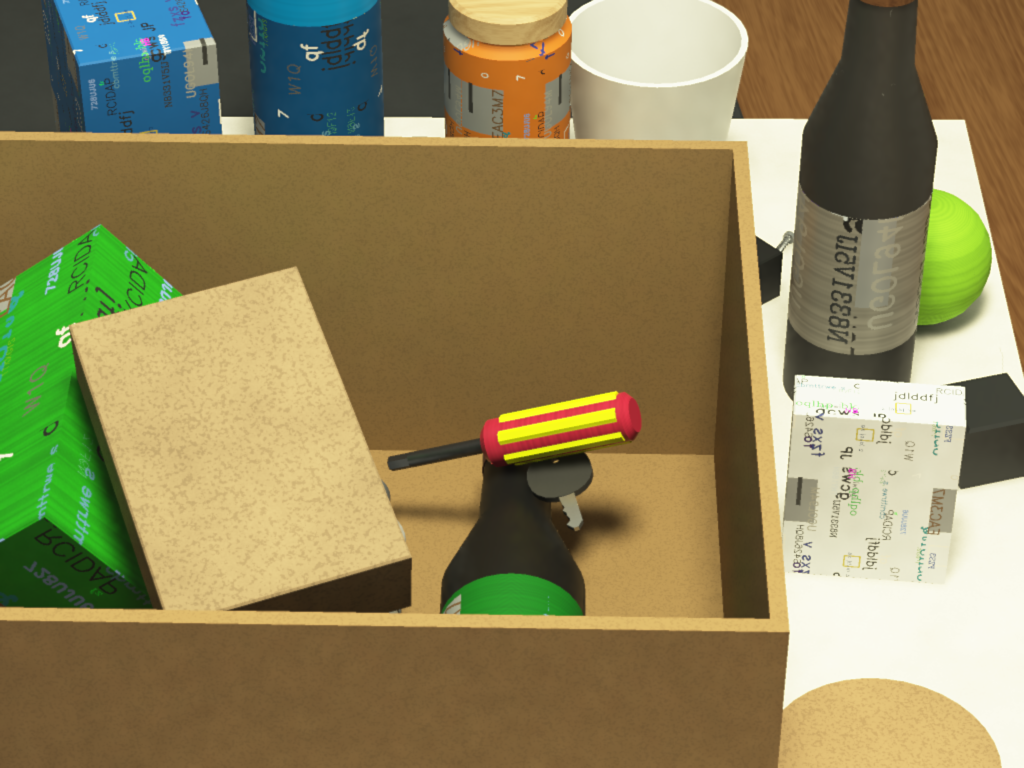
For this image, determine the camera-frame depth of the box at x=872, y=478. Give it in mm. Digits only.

1175

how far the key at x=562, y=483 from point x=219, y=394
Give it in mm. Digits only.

197

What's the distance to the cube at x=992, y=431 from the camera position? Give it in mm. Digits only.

1240

